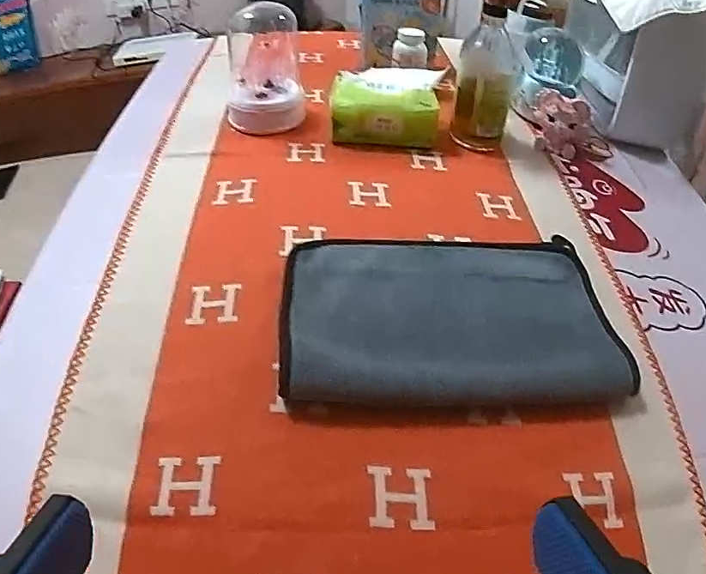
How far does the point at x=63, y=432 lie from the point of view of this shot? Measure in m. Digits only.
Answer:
0.357
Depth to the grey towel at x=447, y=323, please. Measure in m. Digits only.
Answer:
0.445
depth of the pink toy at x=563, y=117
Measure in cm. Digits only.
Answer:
66.7
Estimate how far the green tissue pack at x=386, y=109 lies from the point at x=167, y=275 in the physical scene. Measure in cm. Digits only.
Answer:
33.8
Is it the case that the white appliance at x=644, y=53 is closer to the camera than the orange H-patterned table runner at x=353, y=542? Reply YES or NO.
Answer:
NO.
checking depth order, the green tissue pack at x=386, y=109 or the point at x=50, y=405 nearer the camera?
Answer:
point at x=50, y=405
